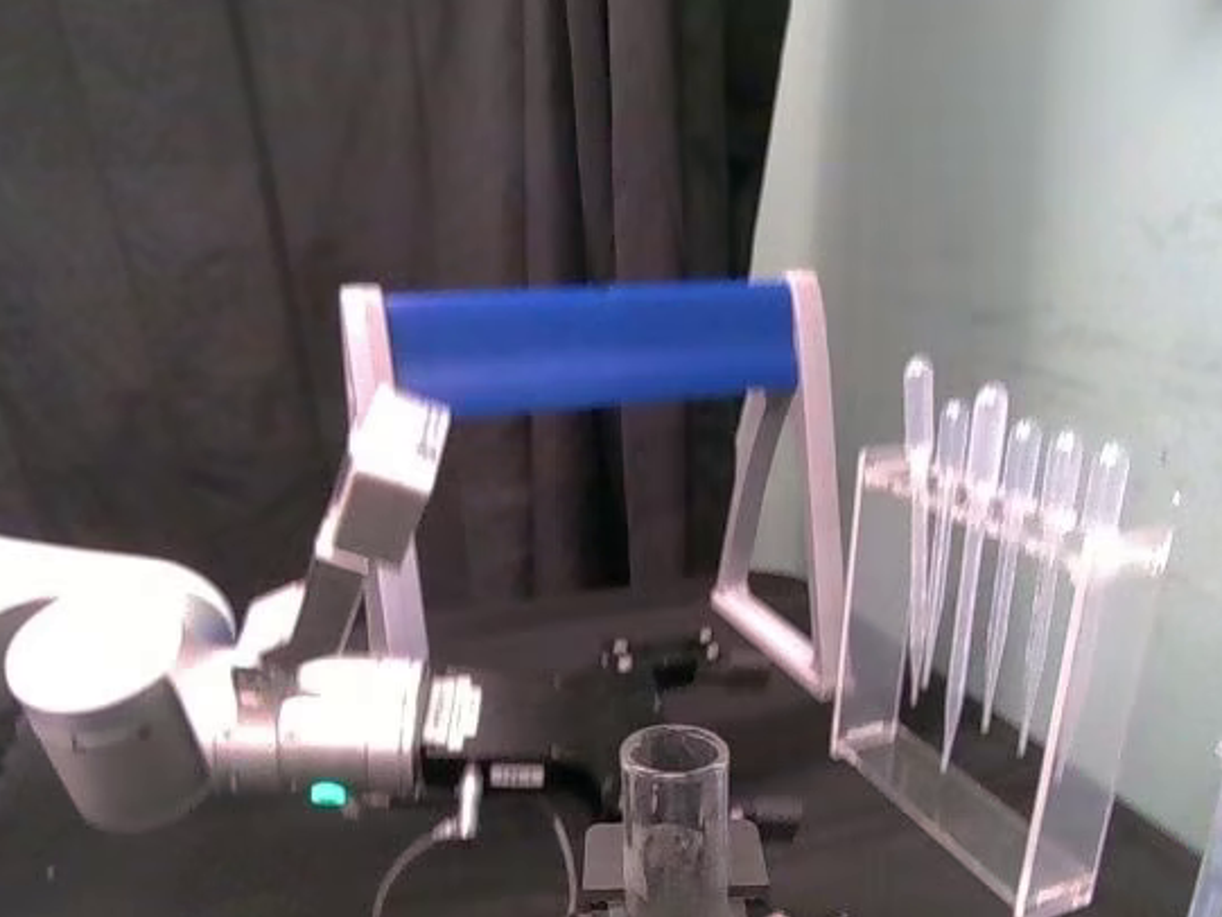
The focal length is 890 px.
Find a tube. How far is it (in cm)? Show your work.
Position in the image: (676, 852)
Opposite edges: (626, 877), (726, 877)
Apparent size = 726 - 626 = 100 px
Real size: about 1.6 cm
Distance from the camera = focal length * real size / apparent size = 890 * 1.6 / 100 = 14.2 cm
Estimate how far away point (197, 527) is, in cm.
122.9
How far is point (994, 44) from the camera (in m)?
0.91
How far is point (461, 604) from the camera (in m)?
1.24
